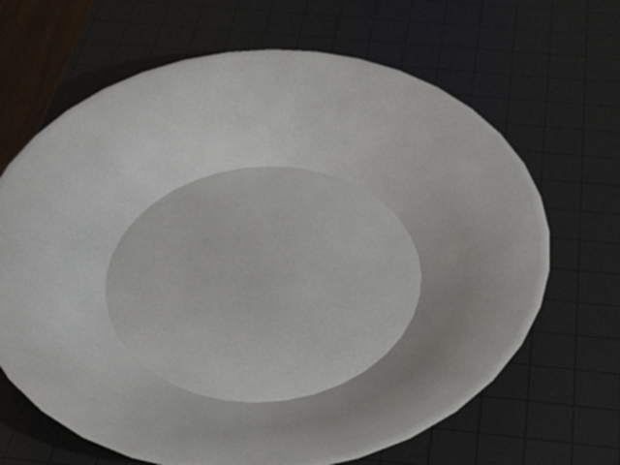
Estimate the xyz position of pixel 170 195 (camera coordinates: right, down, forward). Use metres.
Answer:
(-0.047, -0.013, 0.480)

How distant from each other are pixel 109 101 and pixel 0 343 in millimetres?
109

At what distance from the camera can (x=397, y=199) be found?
1.551 feet

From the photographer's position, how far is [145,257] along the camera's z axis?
460mm

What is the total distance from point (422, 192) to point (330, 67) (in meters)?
0.059

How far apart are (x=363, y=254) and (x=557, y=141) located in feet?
0.292

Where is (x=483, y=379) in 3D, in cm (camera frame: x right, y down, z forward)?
(4.9, 4.1, 39.7)

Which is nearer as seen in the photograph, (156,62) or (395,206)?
(395,206)

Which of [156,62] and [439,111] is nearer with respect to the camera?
[439,111]

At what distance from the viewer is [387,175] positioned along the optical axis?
1.568 ft

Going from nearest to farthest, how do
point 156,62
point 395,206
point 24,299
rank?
point 24,299 → point 395,206 → point 156,62

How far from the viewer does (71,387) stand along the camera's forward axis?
407 millimetres

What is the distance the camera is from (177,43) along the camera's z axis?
1.780 ft

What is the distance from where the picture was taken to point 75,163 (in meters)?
0.473

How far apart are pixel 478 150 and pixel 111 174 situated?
12.3 centimetres

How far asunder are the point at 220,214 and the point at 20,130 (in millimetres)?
460

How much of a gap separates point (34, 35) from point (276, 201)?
0.480 metres

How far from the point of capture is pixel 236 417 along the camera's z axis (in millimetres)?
410

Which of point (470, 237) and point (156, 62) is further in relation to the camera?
point (156, 62)

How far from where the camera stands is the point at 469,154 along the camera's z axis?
468 millimetres

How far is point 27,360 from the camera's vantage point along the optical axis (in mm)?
410

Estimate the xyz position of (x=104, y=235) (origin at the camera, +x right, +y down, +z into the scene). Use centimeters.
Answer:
(-6.7, 0.1, 46.5)

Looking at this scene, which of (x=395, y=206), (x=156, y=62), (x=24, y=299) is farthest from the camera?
(x=156, y=62)
